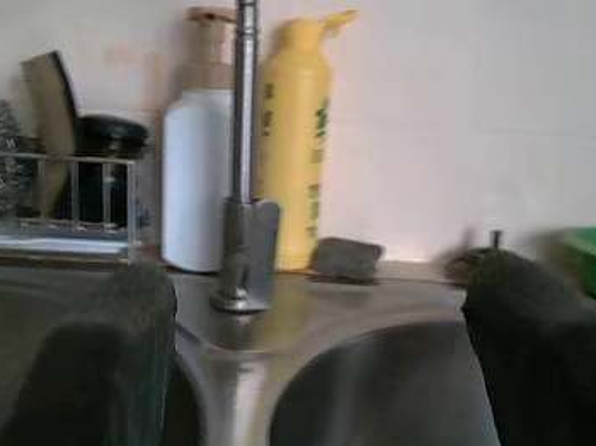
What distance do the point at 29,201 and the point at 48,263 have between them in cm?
4.5

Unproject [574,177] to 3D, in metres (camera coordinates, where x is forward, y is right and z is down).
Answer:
(0.571, 0.224, -0.037)

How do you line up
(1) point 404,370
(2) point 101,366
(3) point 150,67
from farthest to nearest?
(3) point 150,67 → (1) point 404,370 → (2) point 101,366

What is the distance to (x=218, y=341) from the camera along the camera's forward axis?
1.303 feet

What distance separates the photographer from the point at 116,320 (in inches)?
2.90

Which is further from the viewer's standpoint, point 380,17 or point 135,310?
point 380,17

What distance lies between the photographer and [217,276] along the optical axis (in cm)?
49.4

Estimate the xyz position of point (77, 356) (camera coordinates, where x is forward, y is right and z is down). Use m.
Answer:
(0.067, -0.022, 0.013)

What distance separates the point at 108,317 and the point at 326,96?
0.445 metres

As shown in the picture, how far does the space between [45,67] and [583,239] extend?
0.428 metres

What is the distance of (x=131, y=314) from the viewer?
0.251 feet

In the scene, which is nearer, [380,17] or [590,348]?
[590,348]

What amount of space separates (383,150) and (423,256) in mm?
95

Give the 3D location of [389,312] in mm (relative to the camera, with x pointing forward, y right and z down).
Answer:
(467, 61, 60)

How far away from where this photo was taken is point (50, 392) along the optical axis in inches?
2.44

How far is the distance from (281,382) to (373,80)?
0.274m

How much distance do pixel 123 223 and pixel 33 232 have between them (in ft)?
0.203

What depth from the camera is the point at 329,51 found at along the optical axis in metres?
0.527

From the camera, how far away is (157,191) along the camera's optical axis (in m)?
0.505

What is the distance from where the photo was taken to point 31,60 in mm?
458

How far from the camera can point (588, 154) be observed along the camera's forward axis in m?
0.568

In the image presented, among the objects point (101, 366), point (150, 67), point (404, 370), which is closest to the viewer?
point (101, 366)

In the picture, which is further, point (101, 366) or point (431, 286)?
point (431, 286)
